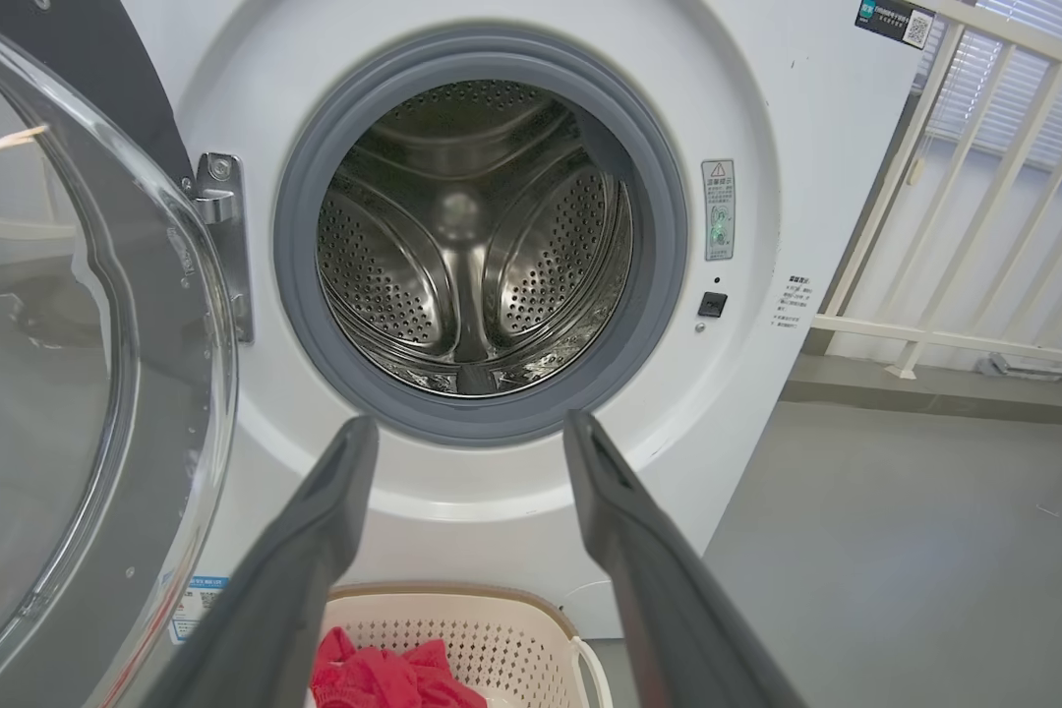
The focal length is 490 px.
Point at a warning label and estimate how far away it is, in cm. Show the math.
Pixel: (718, 209)
Opposite edges: (717, 161), (722, 260)
Apparent size = √((722 − 717)² + (260 − 161)²) = 99 px
Physical size ≈ 7.6 cm
Depth = focal length × physical size ÷ apparent size = 490 × 7.6 ÷ 99 = 37.6 cm
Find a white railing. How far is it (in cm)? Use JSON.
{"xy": [957, 245], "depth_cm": 121.1}
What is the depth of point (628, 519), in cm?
7.3
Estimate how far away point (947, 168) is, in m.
1.12
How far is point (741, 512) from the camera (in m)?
0.81
